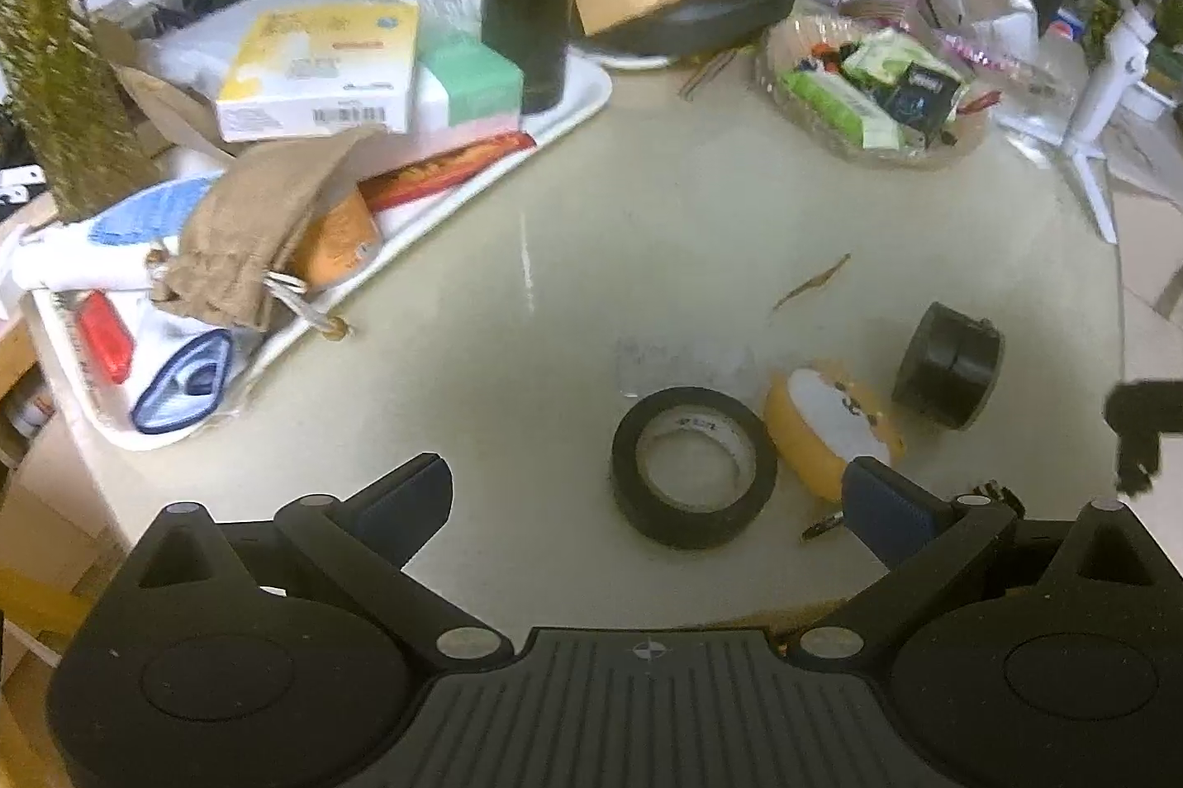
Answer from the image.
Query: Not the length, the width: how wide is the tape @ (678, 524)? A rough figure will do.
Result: 7 cm
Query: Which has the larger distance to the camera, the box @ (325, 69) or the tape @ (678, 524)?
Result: the box
